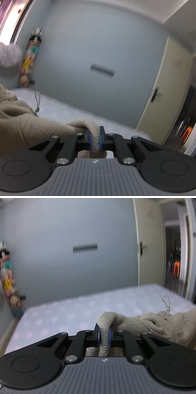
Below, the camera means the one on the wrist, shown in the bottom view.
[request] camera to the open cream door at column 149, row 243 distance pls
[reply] 1.77 meters
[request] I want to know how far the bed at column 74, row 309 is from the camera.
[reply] 1.00 meters
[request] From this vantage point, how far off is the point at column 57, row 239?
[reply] 1.56 meters
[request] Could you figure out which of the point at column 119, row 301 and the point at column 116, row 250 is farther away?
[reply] the point at column 116, row 250
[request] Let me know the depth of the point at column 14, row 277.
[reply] 1.58 meters
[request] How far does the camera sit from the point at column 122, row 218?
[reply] 1.60 meters
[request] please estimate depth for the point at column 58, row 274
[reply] 1.77 meters
